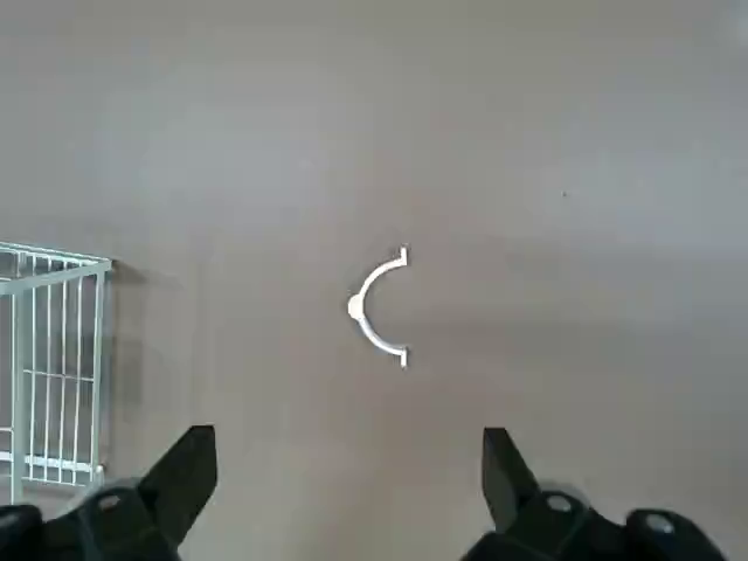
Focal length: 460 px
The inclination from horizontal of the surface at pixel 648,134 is 0 degrees.
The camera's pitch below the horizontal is 81 degrees.
